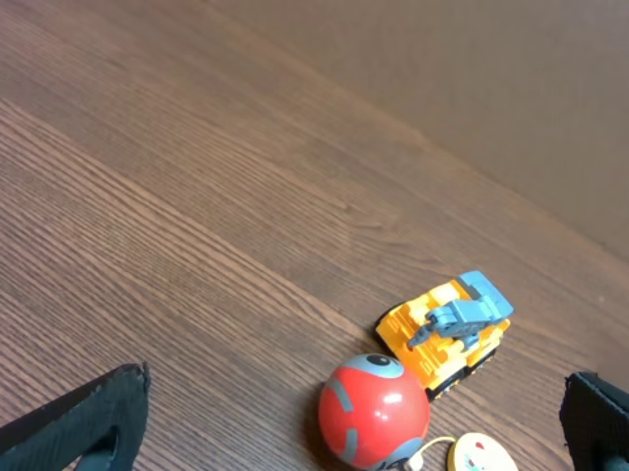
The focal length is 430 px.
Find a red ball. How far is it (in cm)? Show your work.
Position in the image: (375, 403)
Endpoints: (319, 412), (429, 412)
Size in the image = 429 − 319 = 110 px
Real size ≈ 5.6 cm
Depth = focal length × real size ÷ size in the image = 430 × 5.6 ÷ 110 = 21.9 cm
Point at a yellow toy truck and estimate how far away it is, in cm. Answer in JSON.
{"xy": [442, 329], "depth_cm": 22.2}
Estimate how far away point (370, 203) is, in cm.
42.1
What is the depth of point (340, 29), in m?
0.560
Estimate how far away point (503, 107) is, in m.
0.543
